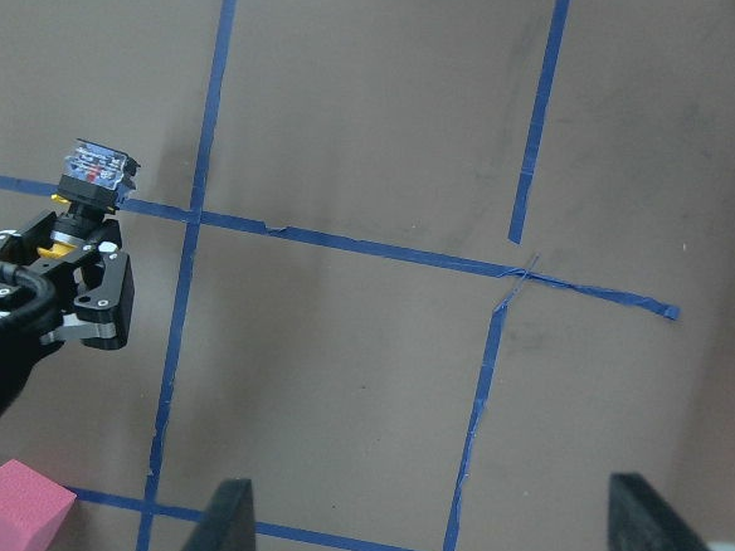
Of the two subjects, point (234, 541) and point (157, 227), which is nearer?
point (234, 541)

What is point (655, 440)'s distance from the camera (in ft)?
1.460

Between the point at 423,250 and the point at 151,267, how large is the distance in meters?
0.208

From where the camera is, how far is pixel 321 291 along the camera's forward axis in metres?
0.449

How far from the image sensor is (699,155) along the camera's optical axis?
43.1 cm

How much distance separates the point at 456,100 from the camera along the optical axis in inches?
17.17

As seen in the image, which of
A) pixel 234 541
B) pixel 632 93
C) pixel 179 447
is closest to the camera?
pixel 234 541

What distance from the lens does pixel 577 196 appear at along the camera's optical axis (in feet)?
1.433

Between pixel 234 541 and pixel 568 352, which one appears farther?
pixel 568 352

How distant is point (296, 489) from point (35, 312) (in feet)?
0.800

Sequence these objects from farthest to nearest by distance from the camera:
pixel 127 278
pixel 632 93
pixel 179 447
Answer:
pixel 179 447
pixel 632 93
pixel 127 278

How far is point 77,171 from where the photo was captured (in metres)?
0.371

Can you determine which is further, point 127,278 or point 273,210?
point 273,210

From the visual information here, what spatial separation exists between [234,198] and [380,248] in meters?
0.117

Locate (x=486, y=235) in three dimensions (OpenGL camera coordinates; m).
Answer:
(0.090, 0.030, -0.441)

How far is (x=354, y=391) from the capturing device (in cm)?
45.2

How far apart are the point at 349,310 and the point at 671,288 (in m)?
0.246

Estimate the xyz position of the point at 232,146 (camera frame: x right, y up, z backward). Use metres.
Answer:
(-0.102, 0.097, -0.445)

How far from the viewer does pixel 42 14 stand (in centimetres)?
44.5

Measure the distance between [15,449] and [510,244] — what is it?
418 millimetres

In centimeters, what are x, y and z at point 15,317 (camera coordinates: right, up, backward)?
(-17.4, -2.1, -29.4)

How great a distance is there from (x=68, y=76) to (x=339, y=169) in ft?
0.708

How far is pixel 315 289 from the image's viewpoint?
0.449 m
